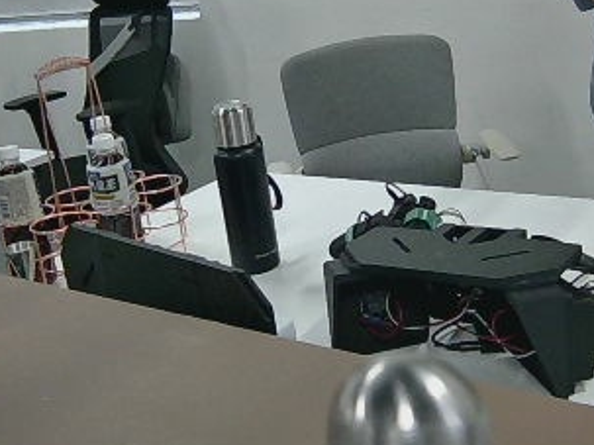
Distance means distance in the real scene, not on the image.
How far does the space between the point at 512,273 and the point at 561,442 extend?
0.242m

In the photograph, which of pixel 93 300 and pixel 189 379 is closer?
pixel 189 379

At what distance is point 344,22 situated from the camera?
9.577 ft

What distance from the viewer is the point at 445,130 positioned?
230.9cm

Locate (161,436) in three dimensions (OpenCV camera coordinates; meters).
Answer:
(-0.109, 0.173, 0.750)

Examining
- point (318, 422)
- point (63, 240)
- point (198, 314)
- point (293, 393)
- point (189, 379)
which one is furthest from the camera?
point (63, 240)

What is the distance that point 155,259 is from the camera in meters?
1.022

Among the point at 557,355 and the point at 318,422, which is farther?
the point at 557,355

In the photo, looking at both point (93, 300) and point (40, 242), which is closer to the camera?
point (93, 300)

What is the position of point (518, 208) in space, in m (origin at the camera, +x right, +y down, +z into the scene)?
(0.340, -0.021, 1.384)

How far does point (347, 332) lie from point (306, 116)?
1320mm

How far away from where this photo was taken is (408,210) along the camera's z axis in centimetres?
117.1

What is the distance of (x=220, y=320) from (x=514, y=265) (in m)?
0.309

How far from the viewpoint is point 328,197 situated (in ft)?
5.146

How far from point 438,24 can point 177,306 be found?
6.338 ft

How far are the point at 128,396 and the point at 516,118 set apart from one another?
2097mm

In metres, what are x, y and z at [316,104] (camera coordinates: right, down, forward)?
(0.050, -0.297, 2.273)

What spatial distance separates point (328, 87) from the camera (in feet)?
7.431

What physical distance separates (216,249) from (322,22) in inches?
67.72

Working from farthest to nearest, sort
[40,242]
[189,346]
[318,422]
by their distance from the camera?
1. [40,242]
2. [189,346]
3. [318,422]

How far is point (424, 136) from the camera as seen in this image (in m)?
2.288

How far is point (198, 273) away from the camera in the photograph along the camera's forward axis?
3.179ft

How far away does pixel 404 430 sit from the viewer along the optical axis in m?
0.114
